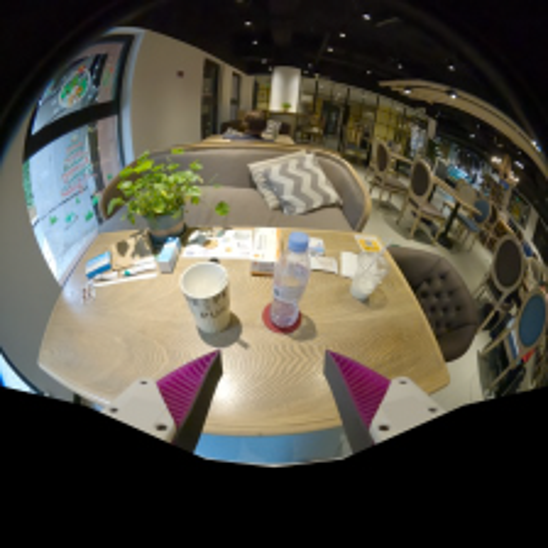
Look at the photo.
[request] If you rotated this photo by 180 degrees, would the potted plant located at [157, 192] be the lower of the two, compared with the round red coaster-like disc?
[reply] yes
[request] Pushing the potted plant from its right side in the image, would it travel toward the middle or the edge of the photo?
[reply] the edge
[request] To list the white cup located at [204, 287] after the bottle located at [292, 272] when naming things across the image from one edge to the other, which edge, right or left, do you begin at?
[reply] right
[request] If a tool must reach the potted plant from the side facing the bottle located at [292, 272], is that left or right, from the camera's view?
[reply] right
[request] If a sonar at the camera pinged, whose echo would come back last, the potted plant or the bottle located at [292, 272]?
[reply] the potted plant
